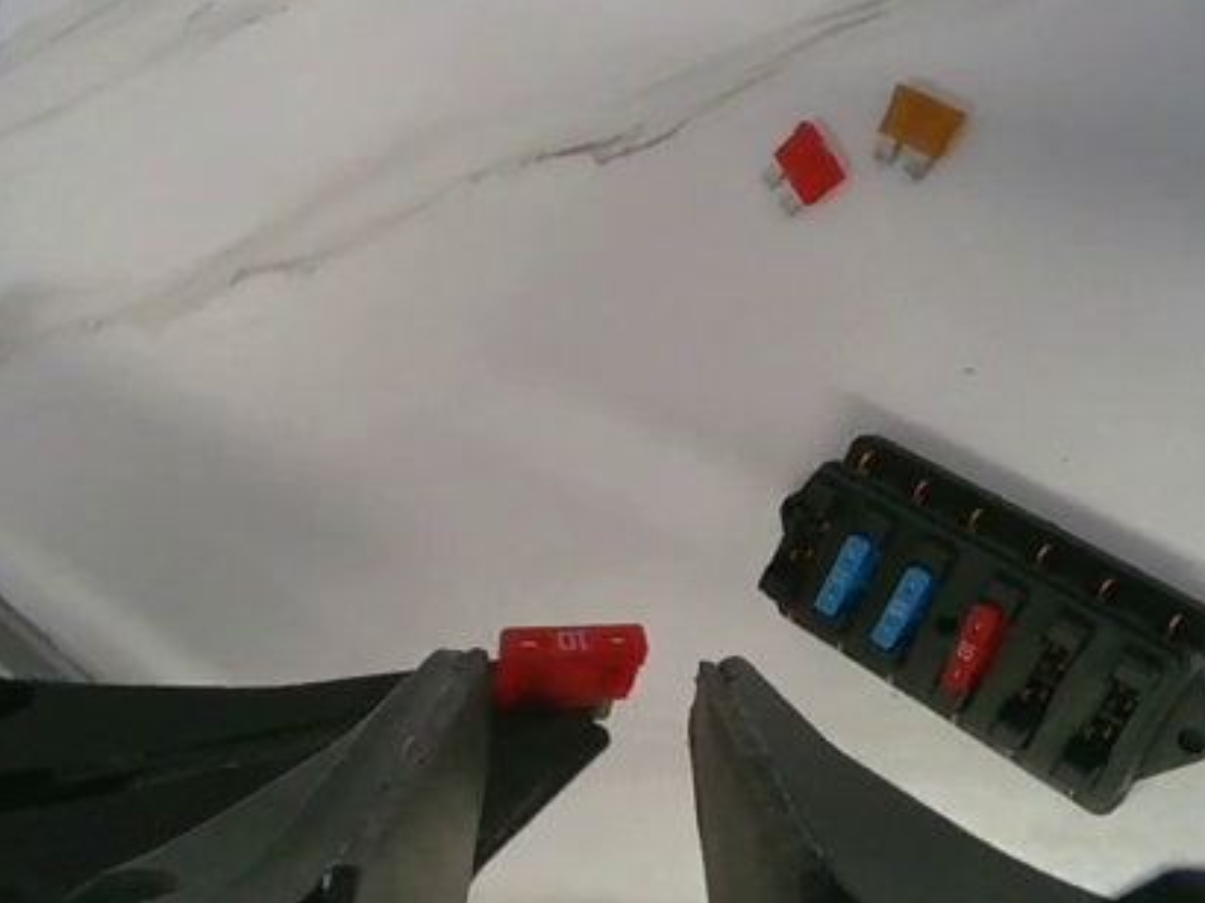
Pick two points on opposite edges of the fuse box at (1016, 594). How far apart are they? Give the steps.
Physical size ≈ 5.1 cm
Edges: (949, 720), (1053, 526)
Apparent size = √((1053 - 949)² + (720 - 526)²) = 220 px
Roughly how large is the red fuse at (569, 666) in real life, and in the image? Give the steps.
Physical size ≈ 1.8 cm
Edges: (498, 666), (642, 666)
Apparent size = 642 - 498 = 144 px
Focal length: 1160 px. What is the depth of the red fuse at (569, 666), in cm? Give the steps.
Distance from the camera = focal length × physical size / apparent size = 1160 × 1.8 / 144 = 14.5 cm
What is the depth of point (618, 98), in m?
0.335
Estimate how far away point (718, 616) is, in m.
0.325
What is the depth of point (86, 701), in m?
0.151
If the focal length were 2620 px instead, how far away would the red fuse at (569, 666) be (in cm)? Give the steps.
Distance from the camera = focal length × physical size / apparent size = 2620 × 1.8 / 144 = 32.8 cm
